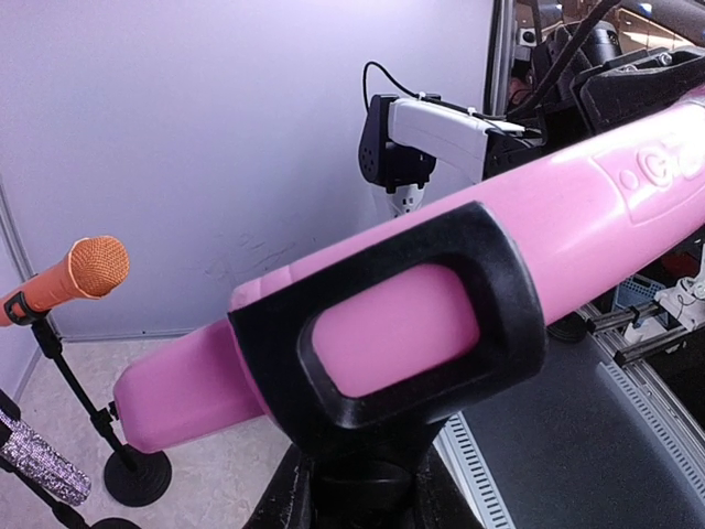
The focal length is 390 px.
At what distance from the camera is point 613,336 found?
29.08 inches

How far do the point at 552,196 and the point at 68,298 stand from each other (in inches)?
13.28

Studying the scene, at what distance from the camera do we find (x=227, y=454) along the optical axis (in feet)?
1.705

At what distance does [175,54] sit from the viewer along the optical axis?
1.779 feet

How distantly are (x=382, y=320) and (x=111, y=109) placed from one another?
718mm

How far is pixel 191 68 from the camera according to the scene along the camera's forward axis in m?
0.562

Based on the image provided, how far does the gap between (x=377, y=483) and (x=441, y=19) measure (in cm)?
73.4

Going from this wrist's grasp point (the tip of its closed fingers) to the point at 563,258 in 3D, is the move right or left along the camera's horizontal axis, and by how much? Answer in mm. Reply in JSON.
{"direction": "right", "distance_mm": 36}

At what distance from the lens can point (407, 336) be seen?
0.061 meters

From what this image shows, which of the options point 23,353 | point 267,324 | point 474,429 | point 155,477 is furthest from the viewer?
point 23,353

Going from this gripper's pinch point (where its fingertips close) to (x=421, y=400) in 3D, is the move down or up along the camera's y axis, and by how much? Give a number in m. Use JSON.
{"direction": "up", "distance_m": 0.029}

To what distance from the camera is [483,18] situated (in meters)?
0.604

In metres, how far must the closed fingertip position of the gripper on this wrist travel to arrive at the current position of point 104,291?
0.252

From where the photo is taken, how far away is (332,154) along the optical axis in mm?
698

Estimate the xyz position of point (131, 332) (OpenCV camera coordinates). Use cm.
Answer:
(-51.9, 15.6, 80.1)

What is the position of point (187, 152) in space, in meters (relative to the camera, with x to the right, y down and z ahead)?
(-0.298, -0.202, 0.636)

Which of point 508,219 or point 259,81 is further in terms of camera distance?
point 259,81

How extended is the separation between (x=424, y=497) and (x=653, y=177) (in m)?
0.079

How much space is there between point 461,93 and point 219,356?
74.2 cm

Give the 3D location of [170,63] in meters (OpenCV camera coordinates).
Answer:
(-0.310, -0.341, 0.547)

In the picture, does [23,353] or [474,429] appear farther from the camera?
[23,353]

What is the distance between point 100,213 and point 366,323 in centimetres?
77.7

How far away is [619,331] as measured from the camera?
757 millimetres

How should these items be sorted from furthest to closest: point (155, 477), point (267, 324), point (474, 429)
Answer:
1. point (474, 429)
2. point (155, 477)
3. point (267, 324)

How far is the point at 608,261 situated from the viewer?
0.063 metres

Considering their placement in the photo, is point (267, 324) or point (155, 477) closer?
point (267, 324)

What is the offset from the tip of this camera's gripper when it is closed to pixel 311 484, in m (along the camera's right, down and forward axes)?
(-0.010, -0.007, -0.025)
